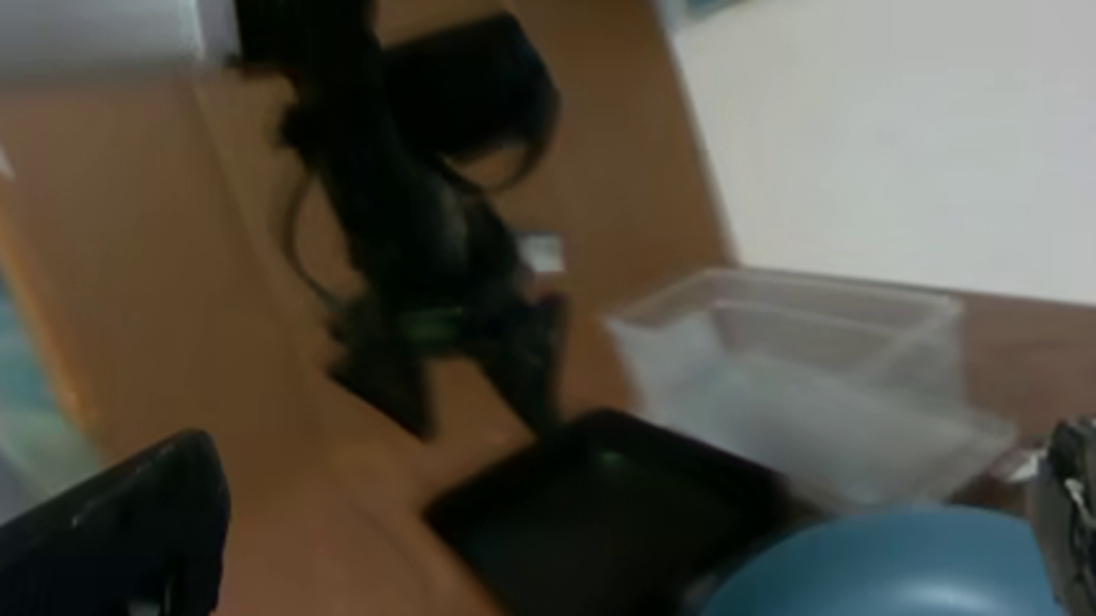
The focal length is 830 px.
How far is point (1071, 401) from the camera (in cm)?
58.3
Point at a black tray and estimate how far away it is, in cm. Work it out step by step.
Pixel: (592, 526)
Opposite edges: (506, 608), (696, 444)
Apparent size = √((696 - 506)² + (608 - 444)²) = 251 px
Actual size ≈ 17.9 cm
Depth = focal length × actual size / apparent size = 830 × 17.9 / 251 = 59.2 cm
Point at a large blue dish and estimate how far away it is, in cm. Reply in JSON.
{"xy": [904, 581], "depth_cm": 43.6}
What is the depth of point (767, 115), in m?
1.04
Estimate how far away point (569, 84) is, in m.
1.09
